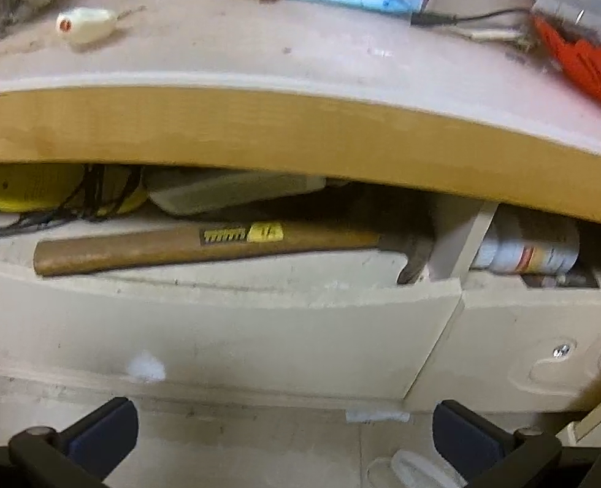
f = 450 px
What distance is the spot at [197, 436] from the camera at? 445 mm.
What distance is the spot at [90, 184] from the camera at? 362 mm.
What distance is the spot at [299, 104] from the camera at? 231 mm.
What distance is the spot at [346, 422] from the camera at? 474 mm.
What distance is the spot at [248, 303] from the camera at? 341 mm.
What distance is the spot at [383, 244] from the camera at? 388 mm.
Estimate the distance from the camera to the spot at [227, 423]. 460 mm.
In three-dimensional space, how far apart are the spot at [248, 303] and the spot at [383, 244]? 128 mm.
